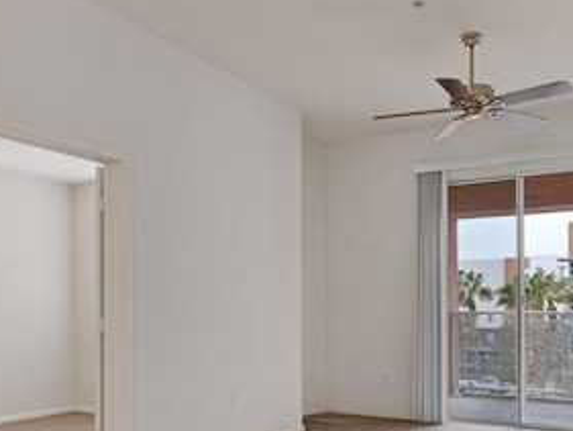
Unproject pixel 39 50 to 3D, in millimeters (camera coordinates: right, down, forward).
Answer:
(-1312, -873, 3894)

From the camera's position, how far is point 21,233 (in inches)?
289

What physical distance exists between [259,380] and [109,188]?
1.99m

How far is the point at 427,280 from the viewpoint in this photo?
20.4 ft

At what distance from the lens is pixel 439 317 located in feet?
20.0

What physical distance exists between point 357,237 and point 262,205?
165 centimetres

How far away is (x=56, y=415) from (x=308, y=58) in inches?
190

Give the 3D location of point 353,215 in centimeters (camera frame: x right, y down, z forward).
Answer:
(73, 1, 690)

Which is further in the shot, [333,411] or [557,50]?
[333,411]

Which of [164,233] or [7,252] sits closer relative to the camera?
[164,233]

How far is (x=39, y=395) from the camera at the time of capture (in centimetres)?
719

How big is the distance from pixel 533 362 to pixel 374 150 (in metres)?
2.71

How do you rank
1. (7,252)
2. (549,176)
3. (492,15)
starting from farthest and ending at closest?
(7,252)
(549,176)
(492,15)

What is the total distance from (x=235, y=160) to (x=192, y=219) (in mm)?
729

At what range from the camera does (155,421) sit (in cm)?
431

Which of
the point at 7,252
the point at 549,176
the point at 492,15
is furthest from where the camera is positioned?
the point at 7,252

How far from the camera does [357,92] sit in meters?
5.54

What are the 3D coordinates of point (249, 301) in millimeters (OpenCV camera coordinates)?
(-282, 703, 5285)

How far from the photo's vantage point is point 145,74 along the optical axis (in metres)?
4.56

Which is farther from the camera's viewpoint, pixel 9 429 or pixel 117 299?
pixel 9 429

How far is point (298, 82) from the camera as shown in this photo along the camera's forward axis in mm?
5365

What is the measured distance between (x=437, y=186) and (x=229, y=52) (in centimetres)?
255

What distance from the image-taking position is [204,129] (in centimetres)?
502
